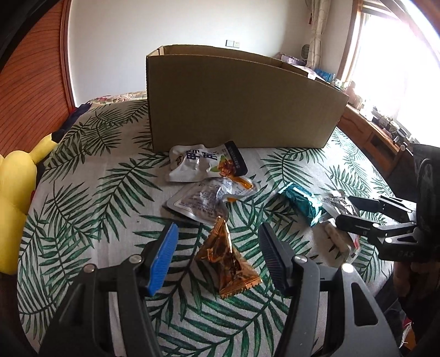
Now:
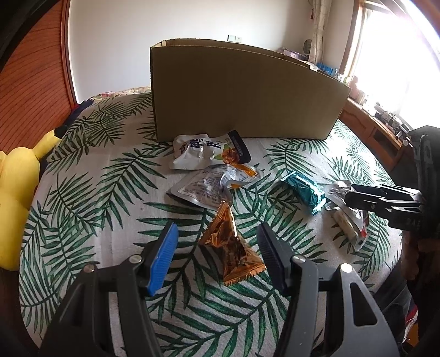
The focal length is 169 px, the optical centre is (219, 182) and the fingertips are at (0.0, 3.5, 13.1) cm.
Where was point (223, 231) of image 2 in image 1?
[219, 246]
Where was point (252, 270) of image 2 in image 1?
[247, 284]
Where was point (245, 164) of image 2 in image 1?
[241, 176]
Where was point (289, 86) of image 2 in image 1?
[286, 96]
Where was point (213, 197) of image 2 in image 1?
[209, 211]
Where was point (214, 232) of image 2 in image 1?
[210, 248]
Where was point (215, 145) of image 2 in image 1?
[212, 157]
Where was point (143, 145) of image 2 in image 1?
[139, 155]
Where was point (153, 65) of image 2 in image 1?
[149, 74]
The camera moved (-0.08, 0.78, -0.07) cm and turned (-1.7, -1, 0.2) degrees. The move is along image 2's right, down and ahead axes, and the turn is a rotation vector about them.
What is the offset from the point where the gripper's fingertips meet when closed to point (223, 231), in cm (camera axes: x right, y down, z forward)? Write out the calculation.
Match in image 1: (219, 246)
Lens distortion: too large to triangulate
Estimated depth ≈ 11.7 cm
Right of the camera = (x - centre x) * depth / focal length = (223 - 219) * 11.7 / 169 = 0.3 cm
Down from the camera = (y - centre y) * depth / focal length = (231 - 182) * 11.7 / 169 = 3.4 cm
From the fingertips = (right, down, depth) - fingertips = (0.3, 3.4, 11.7) - (0.0, 3.5, 13.1) = (0.3, -0.1, -1.4) cm
Is that point where the fingertips would close? yes
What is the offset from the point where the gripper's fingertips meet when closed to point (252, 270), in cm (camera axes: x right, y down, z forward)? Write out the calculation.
Match in image 1: (247, 284)
Lens distortion: too large to triangulate
Estimated depth ≈ 11.3 cm
Right of the camera ≈ 2.5 cm
Down from the camera ≈ 6.7 cm
From the fingertips = (right, down, depth) - fingertips = (2.5, 6.7, 11.3) - (0.0, 3.5, 13.1) = (2.5, 3.2, -1.8) cm
Is that point where the fingertips would close? no
